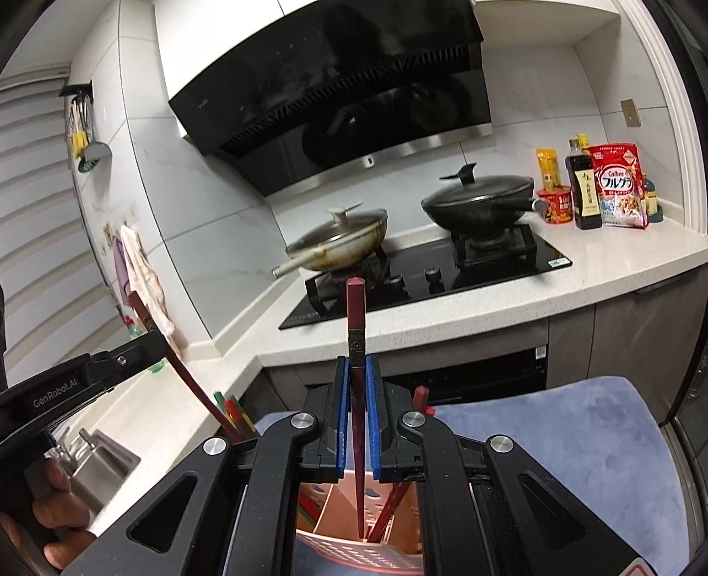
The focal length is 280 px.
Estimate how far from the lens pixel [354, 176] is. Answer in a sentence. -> Relative to the camera, pixel [354, 176] sits at a depth of 100.9 centimetres.
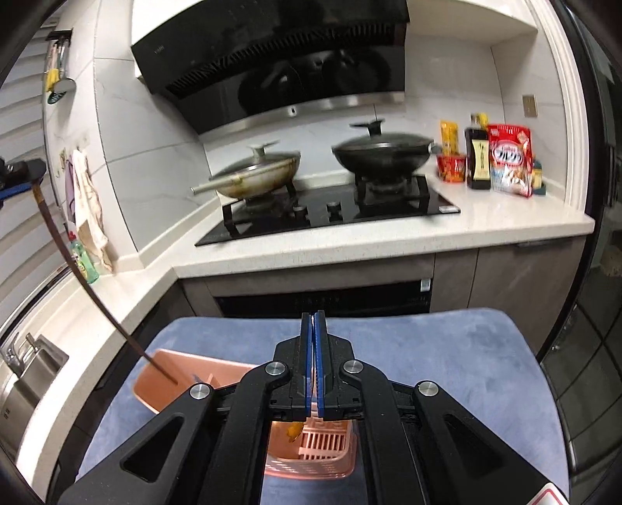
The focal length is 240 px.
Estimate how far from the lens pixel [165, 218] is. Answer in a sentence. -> Relative to the camera, pixel [165, 218] sits at a depth of 73.9 centimetres.
